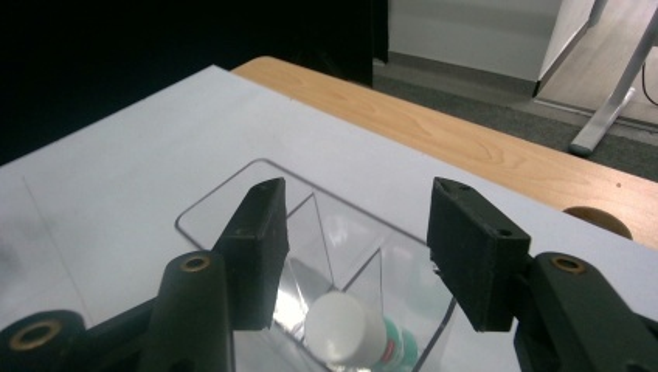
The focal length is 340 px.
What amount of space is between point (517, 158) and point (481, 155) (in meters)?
0.03

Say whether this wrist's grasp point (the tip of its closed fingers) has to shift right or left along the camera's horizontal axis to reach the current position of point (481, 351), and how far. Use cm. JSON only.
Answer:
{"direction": "right", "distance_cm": 8.4}

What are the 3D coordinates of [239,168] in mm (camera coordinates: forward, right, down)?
(358, -94, -18)

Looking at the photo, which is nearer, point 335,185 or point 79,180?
point 335,185

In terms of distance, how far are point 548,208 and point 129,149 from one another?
0.44 meters

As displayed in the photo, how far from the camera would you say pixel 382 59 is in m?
1.90

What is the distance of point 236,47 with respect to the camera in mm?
1025

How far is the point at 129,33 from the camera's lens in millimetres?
774

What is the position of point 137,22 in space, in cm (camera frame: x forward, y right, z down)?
(77.8, -44.4, -38.0)

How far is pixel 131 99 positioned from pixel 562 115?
1.58 meters

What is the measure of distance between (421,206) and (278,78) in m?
0.35

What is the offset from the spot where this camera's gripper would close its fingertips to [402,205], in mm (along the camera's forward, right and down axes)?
(184, 56, 11)

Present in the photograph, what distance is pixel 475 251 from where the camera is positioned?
7.8 centimetres

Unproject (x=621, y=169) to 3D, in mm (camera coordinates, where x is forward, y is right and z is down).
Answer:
(1133, 992, -54)

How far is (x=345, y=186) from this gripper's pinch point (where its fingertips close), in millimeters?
208

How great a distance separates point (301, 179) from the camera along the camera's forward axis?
33.6 cm

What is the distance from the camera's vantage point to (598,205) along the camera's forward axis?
0.29 metres

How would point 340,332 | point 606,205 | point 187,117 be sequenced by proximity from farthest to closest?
1. point 187,117
2. point 606,205
3. point 340,332

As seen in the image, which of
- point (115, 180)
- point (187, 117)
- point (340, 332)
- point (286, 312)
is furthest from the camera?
point (187, 117)

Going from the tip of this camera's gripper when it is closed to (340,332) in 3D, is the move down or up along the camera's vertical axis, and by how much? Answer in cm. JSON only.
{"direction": "down", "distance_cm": 4.8}

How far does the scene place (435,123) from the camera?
40.1 centimetres

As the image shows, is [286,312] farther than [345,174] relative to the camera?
No

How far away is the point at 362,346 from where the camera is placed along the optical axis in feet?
0.40

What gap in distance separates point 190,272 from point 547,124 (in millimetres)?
1623

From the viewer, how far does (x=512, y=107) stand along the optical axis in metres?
1.49

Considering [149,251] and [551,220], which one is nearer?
[551,220]

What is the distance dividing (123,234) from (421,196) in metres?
0.27
